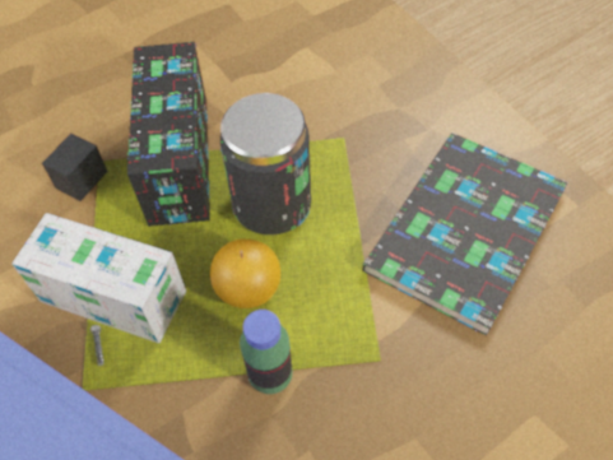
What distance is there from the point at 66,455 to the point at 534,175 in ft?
1.870

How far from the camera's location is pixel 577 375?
2.163ft

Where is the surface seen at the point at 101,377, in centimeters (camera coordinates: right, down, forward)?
(-19.7, 14.2, 66.6)

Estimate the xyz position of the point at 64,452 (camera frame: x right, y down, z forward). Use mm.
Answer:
(-133, 122, 380)

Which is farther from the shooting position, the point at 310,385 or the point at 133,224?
the point at 133,224

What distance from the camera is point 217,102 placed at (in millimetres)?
857

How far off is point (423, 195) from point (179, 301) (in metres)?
0.281

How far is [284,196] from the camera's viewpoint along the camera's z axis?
69.0 cm

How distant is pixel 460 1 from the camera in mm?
2076

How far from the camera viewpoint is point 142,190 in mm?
703

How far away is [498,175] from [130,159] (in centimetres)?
39.0

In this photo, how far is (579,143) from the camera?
1780 millimetres

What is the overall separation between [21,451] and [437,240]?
1.519 feet

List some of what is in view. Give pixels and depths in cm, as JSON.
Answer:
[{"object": "box", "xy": [168, 135], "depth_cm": 70.4}, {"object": "bottle", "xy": [266, 353], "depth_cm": 58.6}, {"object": "book", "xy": [465, 231], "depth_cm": 72.7}]

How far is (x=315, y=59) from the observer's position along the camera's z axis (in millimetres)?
893

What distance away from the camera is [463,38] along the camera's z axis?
199.3cm
